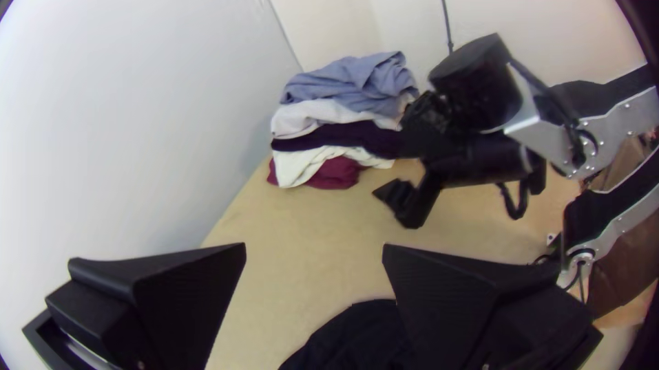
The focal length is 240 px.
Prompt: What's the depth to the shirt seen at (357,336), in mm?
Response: 261 mm.

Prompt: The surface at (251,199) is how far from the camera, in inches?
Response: 20.9 in.

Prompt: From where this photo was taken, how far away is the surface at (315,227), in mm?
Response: 425 mm.

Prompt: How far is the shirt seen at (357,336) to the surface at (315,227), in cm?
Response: 21.2 cm.

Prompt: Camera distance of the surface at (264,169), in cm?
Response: 59.6 cm.

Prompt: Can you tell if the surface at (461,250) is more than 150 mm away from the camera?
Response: Yes.

